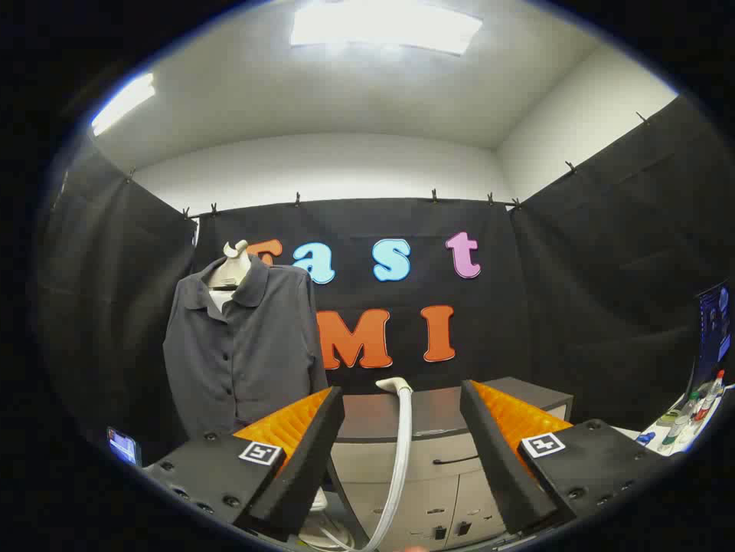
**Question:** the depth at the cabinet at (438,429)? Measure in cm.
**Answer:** Looks like 41.3 centimeters.

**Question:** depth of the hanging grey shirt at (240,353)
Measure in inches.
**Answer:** Maybe 20.8 inches.

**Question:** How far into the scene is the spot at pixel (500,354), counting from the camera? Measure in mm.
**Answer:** Somewhere near 1202 millimeters.

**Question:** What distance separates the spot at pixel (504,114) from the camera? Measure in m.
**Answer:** Approximately 1.798 meters.

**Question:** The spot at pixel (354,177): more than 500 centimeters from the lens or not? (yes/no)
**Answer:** No.

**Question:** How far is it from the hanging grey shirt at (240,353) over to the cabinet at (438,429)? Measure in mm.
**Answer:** Best guess: 494 millimeters.

